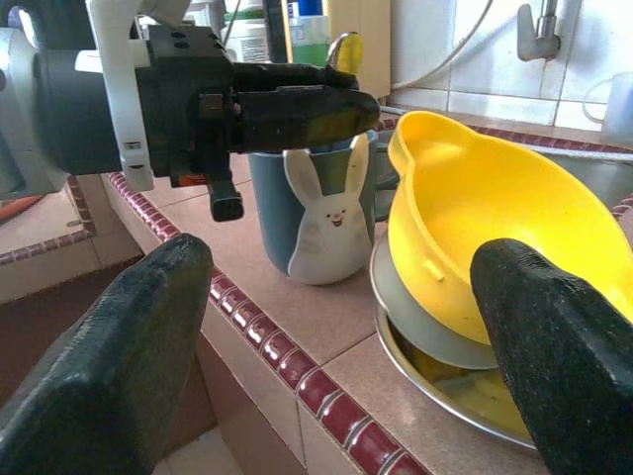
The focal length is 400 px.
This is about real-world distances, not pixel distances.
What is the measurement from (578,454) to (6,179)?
181 mm

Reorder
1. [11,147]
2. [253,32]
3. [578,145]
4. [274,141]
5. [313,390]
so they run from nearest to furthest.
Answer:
[11,147], [274,141], [313,390], [578,145], [253,32]

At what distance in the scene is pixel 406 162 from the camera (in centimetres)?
17.9

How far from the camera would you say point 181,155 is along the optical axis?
0.158 metres

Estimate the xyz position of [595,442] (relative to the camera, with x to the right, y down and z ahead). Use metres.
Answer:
(0.041, 0.031, 0.058)

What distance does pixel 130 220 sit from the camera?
0.490 meters

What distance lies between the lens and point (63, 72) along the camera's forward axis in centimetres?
13.9

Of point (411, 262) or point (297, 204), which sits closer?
point (411, 262)

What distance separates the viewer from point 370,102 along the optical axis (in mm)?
195

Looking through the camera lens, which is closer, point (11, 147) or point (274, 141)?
point (11, 147)

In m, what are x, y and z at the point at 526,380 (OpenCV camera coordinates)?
(0.039, 0.028, 0.074)

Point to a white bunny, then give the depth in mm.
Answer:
(316, 219), 235 mm

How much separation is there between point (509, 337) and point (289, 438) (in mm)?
191

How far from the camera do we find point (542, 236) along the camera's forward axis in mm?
209

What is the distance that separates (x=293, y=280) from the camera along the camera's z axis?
0.931ft

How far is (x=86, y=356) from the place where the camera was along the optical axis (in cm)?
5.5

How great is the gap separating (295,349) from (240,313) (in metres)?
0.053

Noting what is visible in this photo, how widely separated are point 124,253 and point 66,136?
58.8cm
